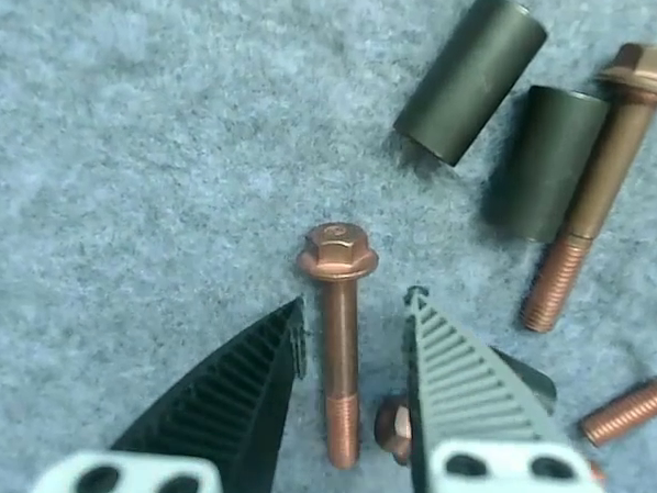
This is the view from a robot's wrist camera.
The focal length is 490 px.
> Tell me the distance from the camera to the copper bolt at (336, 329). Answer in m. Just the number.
0.130
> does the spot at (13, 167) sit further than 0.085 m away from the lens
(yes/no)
yes
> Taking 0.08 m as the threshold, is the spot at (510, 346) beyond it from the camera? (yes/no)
yes
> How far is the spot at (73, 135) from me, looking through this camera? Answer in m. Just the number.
0.121
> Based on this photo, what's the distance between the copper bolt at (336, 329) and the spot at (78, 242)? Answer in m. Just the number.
0.071
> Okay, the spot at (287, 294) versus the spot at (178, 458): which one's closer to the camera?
spot at (178, 458)
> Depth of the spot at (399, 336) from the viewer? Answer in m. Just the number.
0.141
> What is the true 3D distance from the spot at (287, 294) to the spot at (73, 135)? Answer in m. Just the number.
0.067
